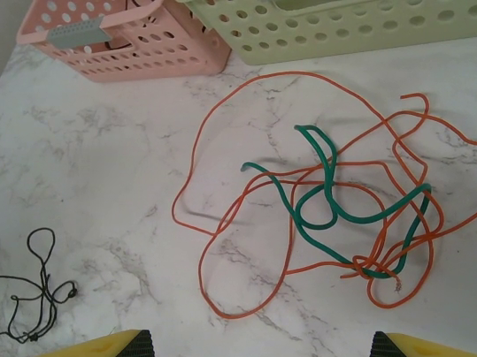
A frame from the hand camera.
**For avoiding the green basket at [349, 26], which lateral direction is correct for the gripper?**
left

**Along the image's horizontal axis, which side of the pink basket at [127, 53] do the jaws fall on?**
right

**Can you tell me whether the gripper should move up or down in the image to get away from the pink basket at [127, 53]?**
down

